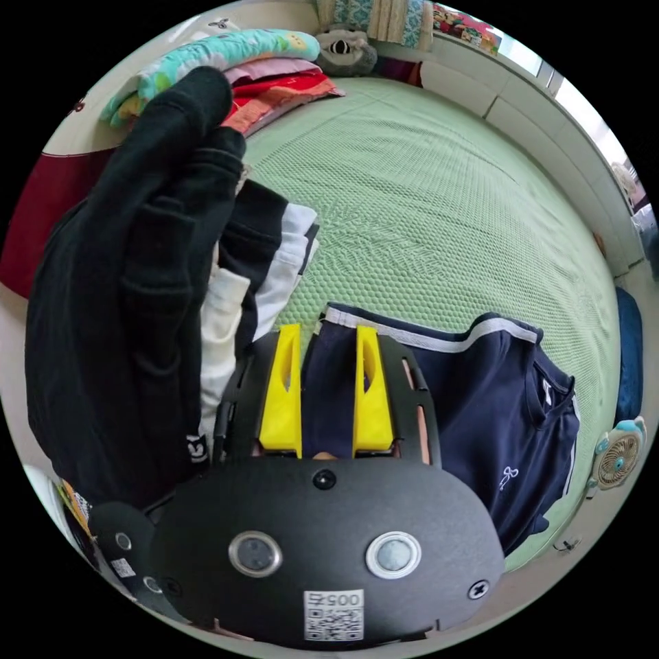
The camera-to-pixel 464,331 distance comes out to 154 millimeters.
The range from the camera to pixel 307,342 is 155 millimeters.
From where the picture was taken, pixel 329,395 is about 146 millimeters away.
